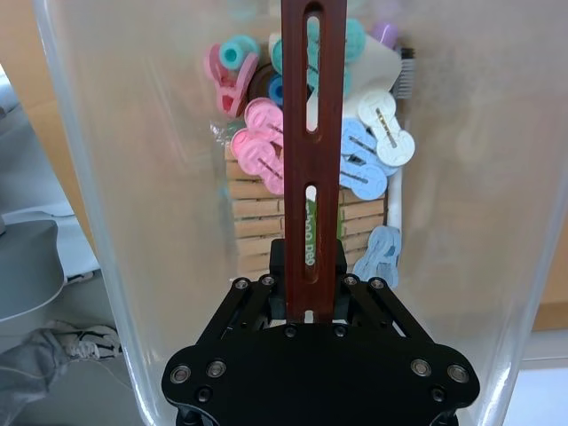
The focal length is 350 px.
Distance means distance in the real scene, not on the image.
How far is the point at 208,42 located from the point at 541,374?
1.293 feet

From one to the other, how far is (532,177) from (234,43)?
249mm

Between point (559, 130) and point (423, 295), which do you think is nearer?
point (559, 130)

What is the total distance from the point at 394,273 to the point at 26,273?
381 mm

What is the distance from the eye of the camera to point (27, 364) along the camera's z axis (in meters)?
0.917

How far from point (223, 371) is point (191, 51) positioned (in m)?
0.241

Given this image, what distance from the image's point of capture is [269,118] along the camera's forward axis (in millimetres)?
237

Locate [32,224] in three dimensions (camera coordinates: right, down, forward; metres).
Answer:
(-0.308, 0.013, 0.424)

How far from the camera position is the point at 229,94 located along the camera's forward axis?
0.852ft

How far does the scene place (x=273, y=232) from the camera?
285 millimetres

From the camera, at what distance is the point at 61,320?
110.2 cm

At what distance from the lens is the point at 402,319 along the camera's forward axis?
0.138 m

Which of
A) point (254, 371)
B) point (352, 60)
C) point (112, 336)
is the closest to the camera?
point (254, 371)

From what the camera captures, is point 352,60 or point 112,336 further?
point 112,336

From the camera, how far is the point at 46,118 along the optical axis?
32.4cm

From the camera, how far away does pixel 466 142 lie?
27.1 centimetres

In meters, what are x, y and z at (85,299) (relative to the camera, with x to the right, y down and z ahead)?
(-0.600, 0.263, 1.053)

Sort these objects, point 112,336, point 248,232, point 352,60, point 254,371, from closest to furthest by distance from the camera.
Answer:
point 254,371 < point 352,60 < point 248,232 < point 112,336

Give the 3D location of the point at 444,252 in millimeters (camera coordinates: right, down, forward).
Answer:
(145, 35, 310)

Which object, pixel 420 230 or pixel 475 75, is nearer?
pixel 475 75

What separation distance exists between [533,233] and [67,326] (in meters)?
1.243

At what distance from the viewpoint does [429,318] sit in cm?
33.6

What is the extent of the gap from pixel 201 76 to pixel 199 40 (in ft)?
0.086
